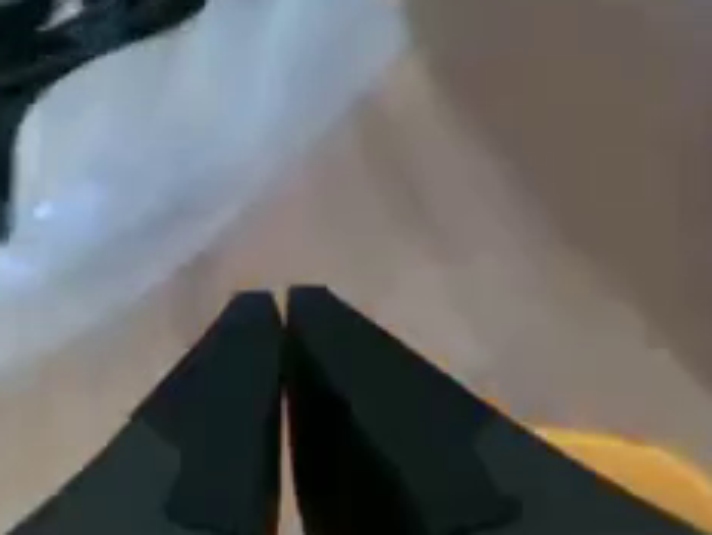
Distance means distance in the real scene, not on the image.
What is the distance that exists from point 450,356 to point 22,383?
0.211 meters

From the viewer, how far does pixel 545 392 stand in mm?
356

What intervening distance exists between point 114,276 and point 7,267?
91 millimetres

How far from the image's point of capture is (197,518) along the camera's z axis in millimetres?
60

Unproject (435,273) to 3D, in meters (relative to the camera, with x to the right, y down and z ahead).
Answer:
(0.031, 0.002, 0.420)

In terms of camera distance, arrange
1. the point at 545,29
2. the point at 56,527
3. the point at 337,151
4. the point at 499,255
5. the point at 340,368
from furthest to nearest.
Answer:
the point at 337,151 > the point at 499,255 > the point at 545,29 > the point at 340,368 > the point at 56,527

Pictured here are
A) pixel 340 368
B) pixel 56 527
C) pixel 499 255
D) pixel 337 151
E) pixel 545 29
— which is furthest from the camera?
pixel 337 151

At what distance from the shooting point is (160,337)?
454 millimetres

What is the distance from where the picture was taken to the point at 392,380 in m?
0.083

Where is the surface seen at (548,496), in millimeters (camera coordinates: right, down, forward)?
(12, 14, 66)

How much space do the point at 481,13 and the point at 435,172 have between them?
0.388ft

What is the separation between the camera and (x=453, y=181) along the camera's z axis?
0.462 meters

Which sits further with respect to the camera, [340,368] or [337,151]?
[337,151]

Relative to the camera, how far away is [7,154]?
0.484 meters

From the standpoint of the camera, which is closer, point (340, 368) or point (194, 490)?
point (194, 490)

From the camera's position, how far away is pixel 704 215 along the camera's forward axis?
0.977 ft

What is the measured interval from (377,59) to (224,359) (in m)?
0.507

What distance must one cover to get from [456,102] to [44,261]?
0.243 meters

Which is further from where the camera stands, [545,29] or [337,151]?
[337,151]

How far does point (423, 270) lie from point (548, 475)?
35.6cm

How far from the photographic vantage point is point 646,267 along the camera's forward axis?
331 millimetres

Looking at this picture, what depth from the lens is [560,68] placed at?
319 millimetres

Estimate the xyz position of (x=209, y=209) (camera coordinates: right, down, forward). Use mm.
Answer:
(-78, -31, 519)
